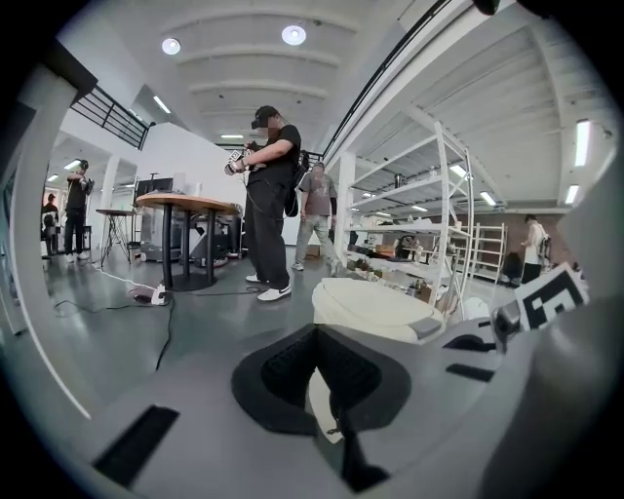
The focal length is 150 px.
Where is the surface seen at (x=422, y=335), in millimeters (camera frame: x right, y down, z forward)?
(154, 120, 161)

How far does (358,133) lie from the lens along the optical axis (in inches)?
81.37

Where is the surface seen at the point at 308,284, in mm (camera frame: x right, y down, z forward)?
(-51, 367, 1592)

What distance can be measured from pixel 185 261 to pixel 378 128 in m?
3.231

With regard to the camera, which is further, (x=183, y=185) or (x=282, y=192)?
(x=183, y=185)

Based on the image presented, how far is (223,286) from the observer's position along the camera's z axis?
1251 millimetres

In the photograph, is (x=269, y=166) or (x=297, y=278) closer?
(x=269, y=166)

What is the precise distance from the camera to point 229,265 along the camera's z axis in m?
2.015

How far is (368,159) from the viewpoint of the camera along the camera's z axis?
3.155m

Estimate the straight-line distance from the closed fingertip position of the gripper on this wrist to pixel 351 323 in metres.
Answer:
0.120

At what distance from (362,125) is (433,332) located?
2888mm

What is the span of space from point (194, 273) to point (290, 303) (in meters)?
1.256

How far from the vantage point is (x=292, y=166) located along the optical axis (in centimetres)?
110.9

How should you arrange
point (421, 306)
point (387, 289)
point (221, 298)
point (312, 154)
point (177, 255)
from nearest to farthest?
point (421, 306)
point (387, 289)
point (221, 298)
point (177, 255)
point (312, 154)

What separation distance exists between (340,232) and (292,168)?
6.092 feet

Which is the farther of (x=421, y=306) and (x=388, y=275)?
(x=388, y=275)

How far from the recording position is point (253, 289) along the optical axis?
1.267m

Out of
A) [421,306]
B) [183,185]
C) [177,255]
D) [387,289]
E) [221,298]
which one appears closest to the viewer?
[421,306]

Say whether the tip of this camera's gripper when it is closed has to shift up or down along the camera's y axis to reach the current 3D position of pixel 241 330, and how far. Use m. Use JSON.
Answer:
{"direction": "down", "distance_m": 0.377}

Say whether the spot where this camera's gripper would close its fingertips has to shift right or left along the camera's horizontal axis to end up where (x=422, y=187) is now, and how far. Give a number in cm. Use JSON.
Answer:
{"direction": "right", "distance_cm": 107.6}

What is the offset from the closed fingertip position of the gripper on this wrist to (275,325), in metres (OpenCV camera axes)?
(-0.230, 0.384, 0.687)

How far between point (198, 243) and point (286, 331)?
5.693 ft

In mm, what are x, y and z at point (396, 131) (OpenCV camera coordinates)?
(1487, -2152, 1988)

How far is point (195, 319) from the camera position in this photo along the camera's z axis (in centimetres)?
68.5

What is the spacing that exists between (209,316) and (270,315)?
0.389 meters

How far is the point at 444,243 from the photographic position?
0.933 m

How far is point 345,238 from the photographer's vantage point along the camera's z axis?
2.785m
